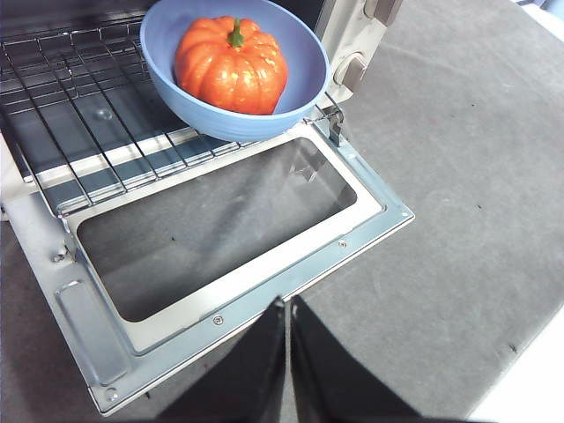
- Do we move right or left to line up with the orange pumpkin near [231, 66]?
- Left.
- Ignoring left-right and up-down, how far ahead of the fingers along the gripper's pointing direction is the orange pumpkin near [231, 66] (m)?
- About 0.194 metres.
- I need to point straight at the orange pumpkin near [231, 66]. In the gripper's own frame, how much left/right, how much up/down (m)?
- Left by 0.042 metres, up by 0.069 metres.
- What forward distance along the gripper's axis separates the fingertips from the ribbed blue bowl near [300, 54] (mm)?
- About 254 millimetres.
